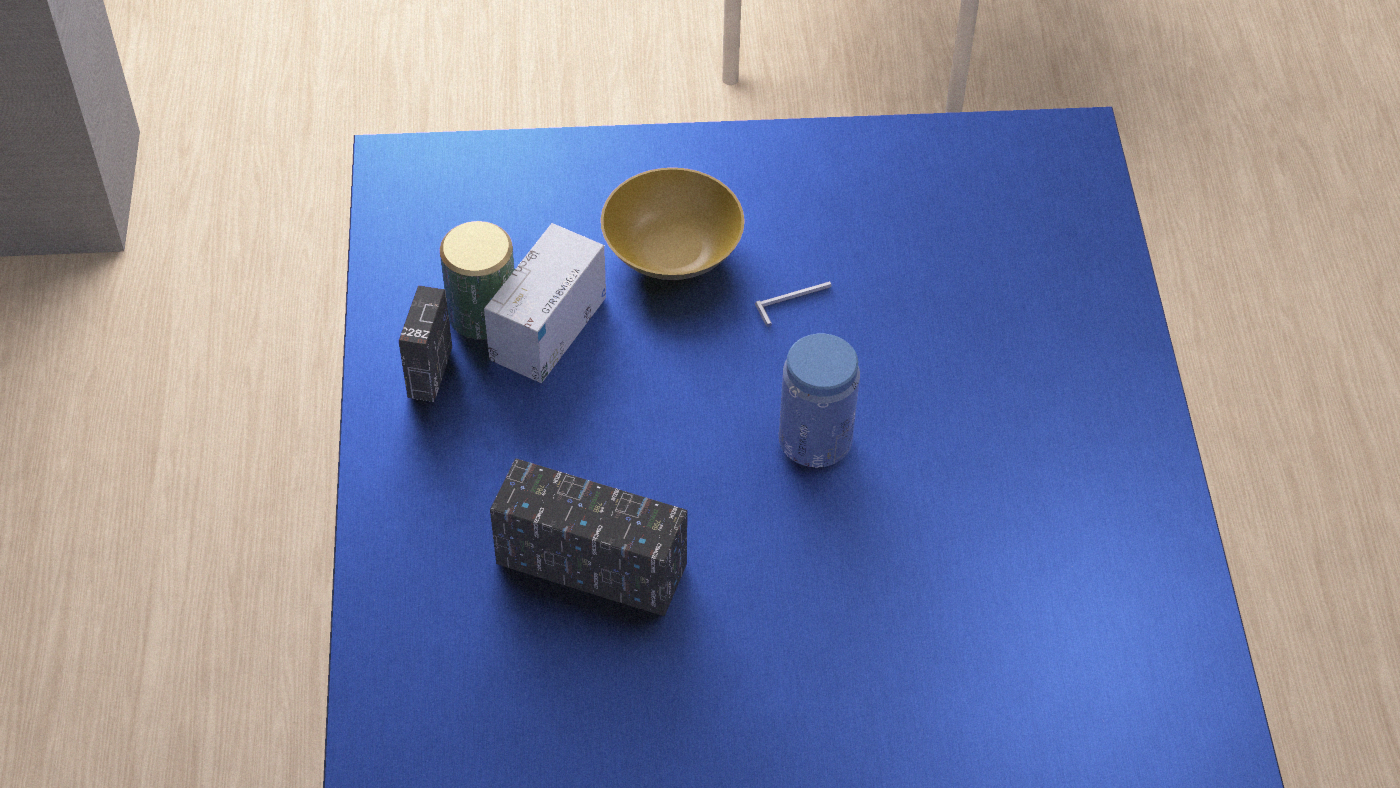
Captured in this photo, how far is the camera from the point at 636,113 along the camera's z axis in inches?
140.23

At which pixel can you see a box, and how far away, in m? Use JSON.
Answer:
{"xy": [589, 536], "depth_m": 1.973}

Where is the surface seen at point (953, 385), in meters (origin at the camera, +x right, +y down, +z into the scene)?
(0.261, -0.009, 2.204)

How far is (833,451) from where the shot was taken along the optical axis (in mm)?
2117

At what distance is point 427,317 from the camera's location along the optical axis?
2.129m

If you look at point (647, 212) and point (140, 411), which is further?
point (140, 411)

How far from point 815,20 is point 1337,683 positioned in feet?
4.808

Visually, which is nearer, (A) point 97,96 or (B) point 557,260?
(B) point 557,260

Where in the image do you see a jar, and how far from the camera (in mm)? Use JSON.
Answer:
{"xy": [819, 400], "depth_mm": 2048}

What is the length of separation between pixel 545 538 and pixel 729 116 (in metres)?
1.685

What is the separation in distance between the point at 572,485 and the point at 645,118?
64.61 inches

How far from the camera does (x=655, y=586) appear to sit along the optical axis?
78.53 inches

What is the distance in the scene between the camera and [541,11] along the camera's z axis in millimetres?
3709

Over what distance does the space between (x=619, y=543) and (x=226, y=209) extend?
166.3cm

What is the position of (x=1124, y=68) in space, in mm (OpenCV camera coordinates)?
(722, -554, 3640)

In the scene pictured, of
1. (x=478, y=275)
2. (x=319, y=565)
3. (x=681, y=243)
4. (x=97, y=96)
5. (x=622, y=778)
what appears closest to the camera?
(x=622, y=778)

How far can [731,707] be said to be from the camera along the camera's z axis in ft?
6.477

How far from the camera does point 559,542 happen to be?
1993mm

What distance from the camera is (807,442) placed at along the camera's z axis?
2.102 metres
